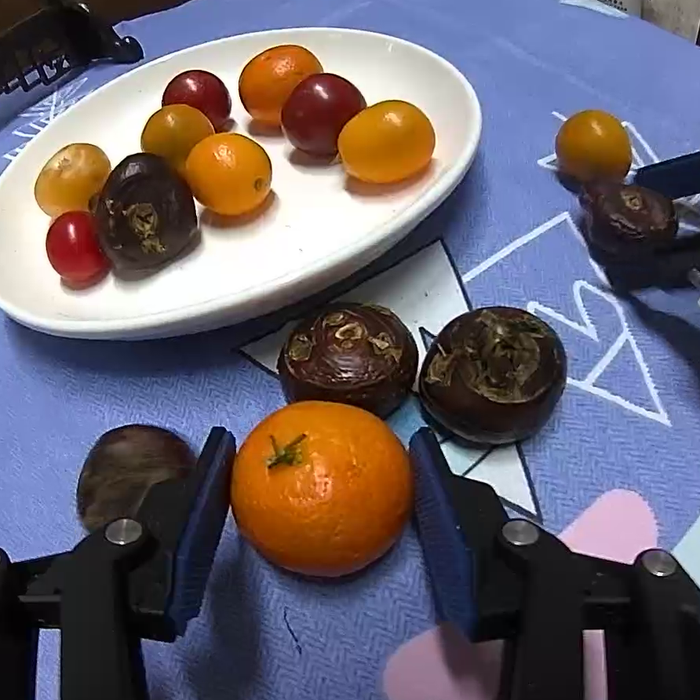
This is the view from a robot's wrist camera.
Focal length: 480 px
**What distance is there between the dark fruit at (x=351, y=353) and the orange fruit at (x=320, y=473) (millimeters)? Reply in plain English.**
roughly 44 millimeters

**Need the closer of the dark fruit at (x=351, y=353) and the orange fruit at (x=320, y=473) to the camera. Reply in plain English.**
It looks like the orange fruit is nearer.

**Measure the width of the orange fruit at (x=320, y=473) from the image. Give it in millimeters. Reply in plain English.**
Approximately 42 millimeters.

